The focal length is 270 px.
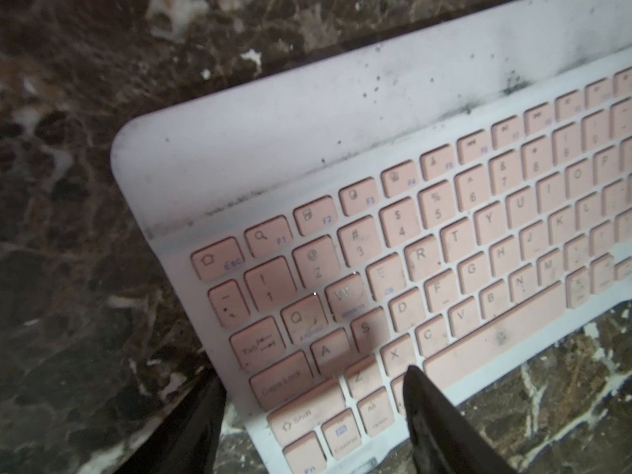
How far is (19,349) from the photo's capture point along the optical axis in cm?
7.9

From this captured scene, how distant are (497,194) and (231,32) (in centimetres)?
11.0

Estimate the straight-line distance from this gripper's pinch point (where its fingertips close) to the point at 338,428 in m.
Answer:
0.03

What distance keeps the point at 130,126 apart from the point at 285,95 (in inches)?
1.78

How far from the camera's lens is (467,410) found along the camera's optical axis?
5.61 inches

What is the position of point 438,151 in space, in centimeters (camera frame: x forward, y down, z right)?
(9.7, -2.9, 4.5)

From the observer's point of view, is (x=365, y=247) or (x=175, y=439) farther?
(x=365, y=247)

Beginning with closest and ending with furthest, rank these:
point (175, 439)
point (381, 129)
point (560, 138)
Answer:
point (175, 439) < point (381, 129) < point (560, 138)

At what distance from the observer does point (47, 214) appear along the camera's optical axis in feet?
0.24

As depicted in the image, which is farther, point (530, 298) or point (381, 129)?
point (530, 298)

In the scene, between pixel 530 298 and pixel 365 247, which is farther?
pixel 530 298

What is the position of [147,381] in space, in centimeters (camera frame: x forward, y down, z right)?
(9.2, 4.7, -5.8)

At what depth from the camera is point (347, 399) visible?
106mm

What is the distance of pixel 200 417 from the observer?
0.08 m

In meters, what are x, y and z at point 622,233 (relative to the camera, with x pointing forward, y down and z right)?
(0.133, -0.002, 0.151)

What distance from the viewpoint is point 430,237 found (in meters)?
0.10

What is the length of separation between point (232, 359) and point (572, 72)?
16.7 centimetres

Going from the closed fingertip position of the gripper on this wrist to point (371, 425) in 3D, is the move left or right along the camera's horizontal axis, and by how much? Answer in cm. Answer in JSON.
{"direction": "right", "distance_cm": 2.4}

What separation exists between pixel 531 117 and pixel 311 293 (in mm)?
108

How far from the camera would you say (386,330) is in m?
0.10

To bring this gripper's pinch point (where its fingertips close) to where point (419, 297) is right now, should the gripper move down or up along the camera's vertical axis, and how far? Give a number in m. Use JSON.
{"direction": "up", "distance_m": 0.026}

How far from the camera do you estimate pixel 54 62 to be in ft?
0.22

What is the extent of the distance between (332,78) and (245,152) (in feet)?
0.12

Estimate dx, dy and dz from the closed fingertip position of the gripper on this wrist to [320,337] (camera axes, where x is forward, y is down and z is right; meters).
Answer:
(0.001, -0.014, 0.003)

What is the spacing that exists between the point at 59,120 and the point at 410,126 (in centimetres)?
10.6

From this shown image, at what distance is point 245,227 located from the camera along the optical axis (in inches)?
3.30

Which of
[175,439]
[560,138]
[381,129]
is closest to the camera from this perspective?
[175,439]
